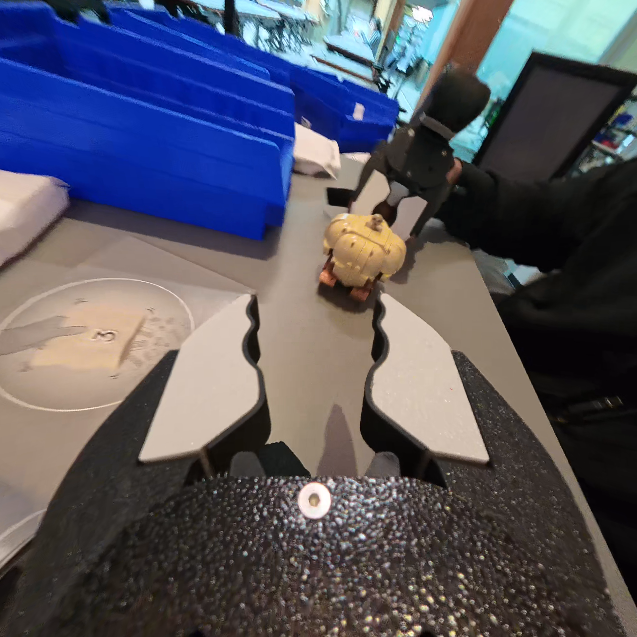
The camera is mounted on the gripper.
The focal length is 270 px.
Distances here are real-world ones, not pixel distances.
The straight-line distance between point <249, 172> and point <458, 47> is 1613 mm.
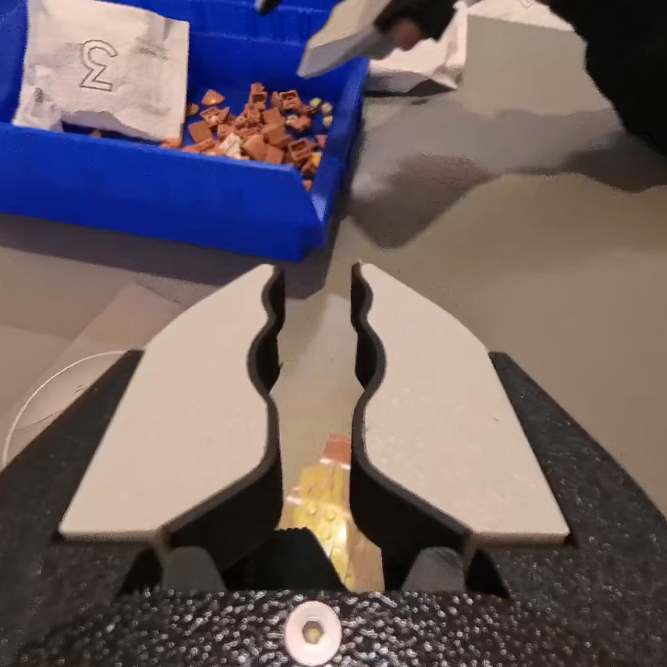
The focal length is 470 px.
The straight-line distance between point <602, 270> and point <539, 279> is 47 mm.
